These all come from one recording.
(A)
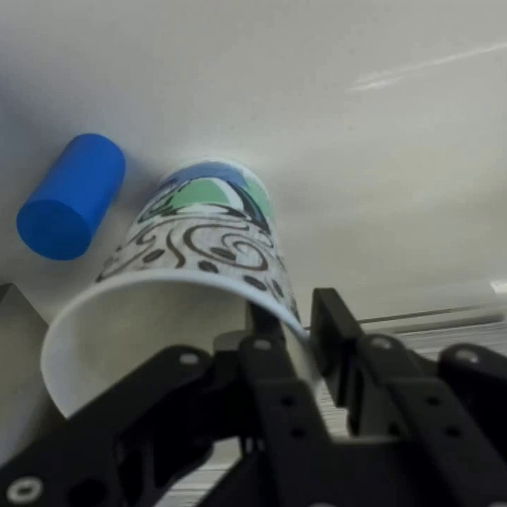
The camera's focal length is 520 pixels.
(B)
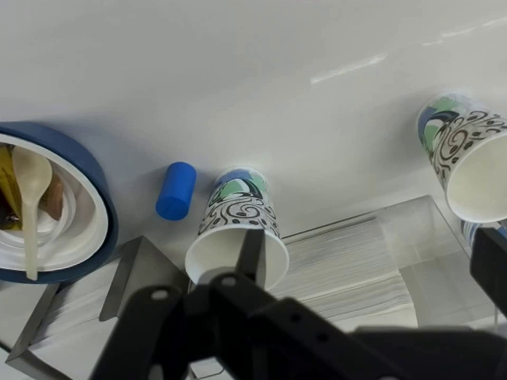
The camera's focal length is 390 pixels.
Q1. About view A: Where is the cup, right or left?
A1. left

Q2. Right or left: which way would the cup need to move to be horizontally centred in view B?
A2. left

